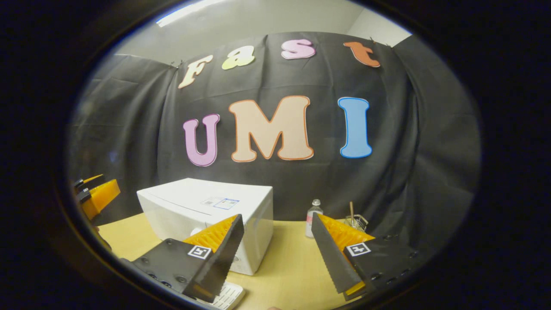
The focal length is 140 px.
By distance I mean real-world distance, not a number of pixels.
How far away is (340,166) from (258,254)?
0.470 m

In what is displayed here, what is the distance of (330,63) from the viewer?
1.618 ft

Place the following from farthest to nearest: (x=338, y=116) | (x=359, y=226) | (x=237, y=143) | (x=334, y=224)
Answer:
(x=237, y=143) > (x=338, y=116) > (x=359, y=226) > (x=334, y=224)

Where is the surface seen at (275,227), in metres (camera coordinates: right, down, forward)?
(-0.002, 0.334, 0.524)

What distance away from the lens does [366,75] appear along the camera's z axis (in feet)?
1.512

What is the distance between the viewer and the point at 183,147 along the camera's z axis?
66.6cm

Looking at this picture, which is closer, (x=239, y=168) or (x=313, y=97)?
(x=313, y=97)

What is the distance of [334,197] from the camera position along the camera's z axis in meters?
0.540

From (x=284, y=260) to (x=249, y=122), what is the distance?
0.614m

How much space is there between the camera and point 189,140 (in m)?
0.654

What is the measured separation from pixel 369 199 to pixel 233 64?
3.570 ft

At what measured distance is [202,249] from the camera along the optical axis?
6.2 centimetres

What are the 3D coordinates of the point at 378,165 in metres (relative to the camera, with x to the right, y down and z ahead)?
(0.457, 0.035, 0.490)

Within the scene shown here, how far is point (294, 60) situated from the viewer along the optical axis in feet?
1.745

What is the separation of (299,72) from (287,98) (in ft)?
0.603

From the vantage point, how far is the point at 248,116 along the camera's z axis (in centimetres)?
57.3

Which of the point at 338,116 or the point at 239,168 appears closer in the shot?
the point at 338,116

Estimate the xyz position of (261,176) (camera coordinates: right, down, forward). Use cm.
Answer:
(-6.1, 8.8, 58.3)

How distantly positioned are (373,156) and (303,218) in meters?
0.442

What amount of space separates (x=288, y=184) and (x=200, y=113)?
2.008 feet

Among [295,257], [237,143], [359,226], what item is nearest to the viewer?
[295,257]

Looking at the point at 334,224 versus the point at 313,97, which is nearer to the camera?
the point at 334,224

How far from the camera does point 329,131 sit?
1.705 ft
